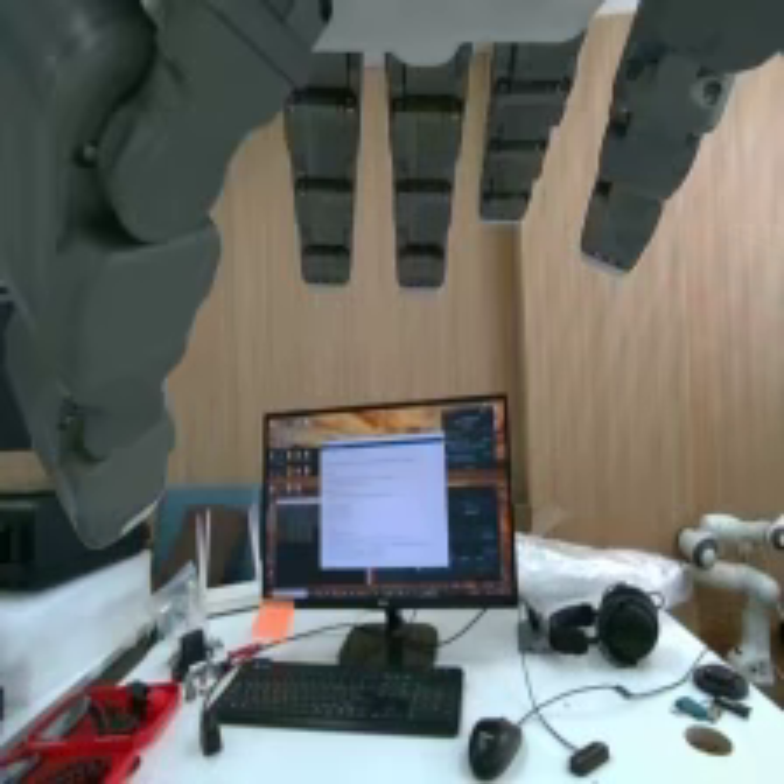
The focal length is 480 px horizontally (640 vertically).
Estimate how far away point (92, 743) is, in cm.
73.0
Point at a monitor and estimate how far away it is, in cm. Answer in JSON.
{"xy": [407, 505], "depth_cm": 99.0}
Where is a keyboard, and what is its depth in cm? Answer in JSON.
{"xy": [428, 705], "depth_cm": 79.0}
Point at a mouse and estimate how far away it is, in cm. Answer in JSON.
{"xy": [495, 743], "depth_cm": 66.6}
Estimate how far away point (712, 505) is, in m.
2.534
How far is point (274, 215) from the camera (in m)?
2.751
